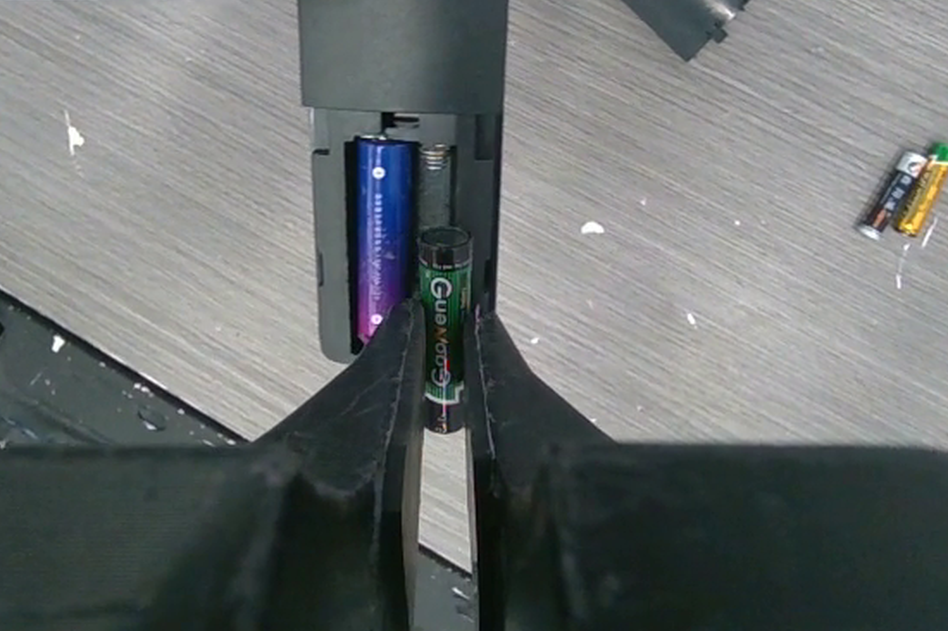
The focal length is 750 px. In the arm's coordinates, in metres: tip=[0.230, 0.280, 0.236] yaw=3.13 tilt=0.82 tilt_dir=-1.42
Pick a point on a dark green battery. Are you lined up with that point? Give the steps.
Dark green battery: pixel (443, 243)
Spot straight below the gripper: (533, 241)
Gap right in the picture ≈ 0.002 m
Gap up in the picture ≈ 0.017 m
Picture right, in the arm's axes = (cos(yaw), sin(yaw)) = (cos(3.13), sin(3.13)) = (-1.000, 0.012)
Picture up, in the arm's axes = (-sin(yaw), cos(yaw)) = (-0.012, -1.000)
Move = gap right × picture right + gap up × picture up = 0.002 × (-1.000, 0.012) + 0.017 × (-0.012, -1.000) = (-0.002, -0.017) m
Goal = tip + move = (0.230, 0.280) + (-0.002, -0.017) = (0.228, 0.263) m
Length of the move = √((-0.002)² + (-0.017)²) = 0.017 m
Lined up (within 0.02 m)? 0.017 < 0.02, so yes
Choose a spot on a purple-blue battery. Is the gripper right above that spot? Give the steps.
Purple-blue battery: pixel (383, 157)
Spot straight below the gripper: (533, 241)
Gap right in the picture ≈ -0.010 m
Gap up in the picture ≈ 0.033 m
Picture right, in the arm's axes = (cos(yaw), sin(yaw)) = (cos(3.13), sin(3.13)) = (-1.000, 0.012)
Picture up, in the arm's axes = (-sin(yaw), cos(yaw)) = (-0.012, -1.000)
Move = gap right × picture right + gap up × picture up = -0.010 × (-1.000, 0.012) + 0.033 × (-0.012, -1.000) = (0.010, -0.033) m
Goal = tip + move = (0.230, 0.280) + (0.010, -0.033) = (0.240, 0.247) m
Length of the move = √(0.010² + (-0.033)²) = 0.034 m
Lined up (within 0.02 m)? 0.034 ≥ 0.02, so no
